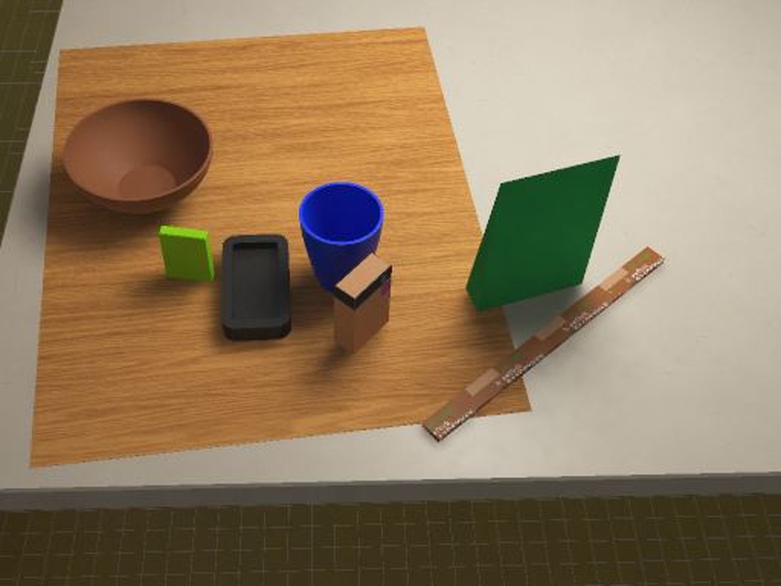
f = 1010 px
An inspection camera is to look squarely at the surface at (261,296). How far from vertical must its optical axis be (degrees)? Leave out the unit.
0

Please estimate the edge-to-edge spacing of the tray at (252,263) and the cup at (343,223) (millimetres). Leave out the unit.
17

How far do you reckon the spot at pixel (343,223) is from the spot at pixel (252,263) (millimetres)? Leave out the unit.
78

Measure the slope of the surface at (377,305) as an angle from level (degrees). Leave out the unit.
90

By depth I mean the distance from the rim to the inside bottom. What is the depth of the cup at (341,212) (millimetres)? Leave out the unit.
70

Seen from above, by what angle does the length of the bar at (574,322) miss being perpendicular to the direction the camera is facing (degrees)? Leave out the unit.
42

